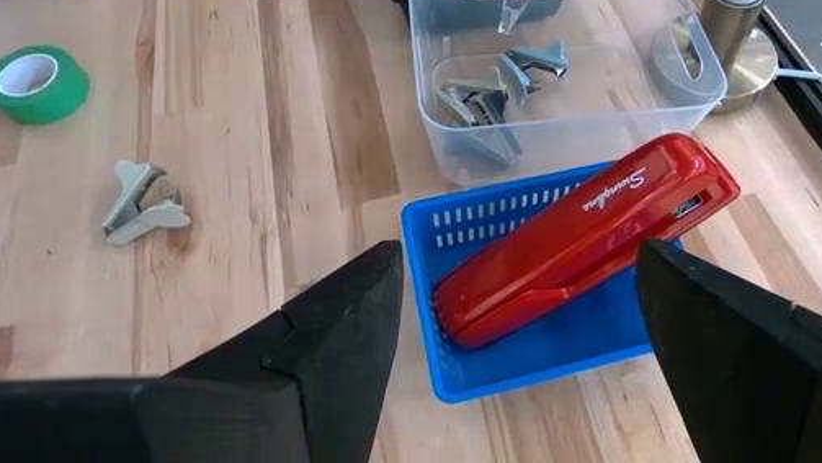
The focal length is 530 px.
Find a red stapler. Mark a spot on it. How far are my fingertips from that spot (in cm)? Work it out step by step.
Where the fingertips would meet: at (530, 257), depth ≈ 10.9 cm
Red stapler: at (669, 184), depth ≈ 24.3 cm
Forward = object depth - fingertip depth = 24.3 - 10.9 = 13.4 cm
Right of the fingertips ≈ 7.6 cm
Down from the fingertips ≈ -1.1 cm
Straight-line distance = sqrt(forward^2 + right^2 + down^2) = sqrt(13.4^2 + 7.6^2 + (-1.1)^2) = 15.4 cm
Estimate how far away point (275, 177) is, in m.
0.39
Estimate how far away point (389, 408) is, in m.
0.31
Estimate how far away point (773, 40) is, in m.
0.44
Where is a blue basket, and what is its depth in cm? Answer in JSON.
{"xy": [589, 334], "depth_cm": 32.6}
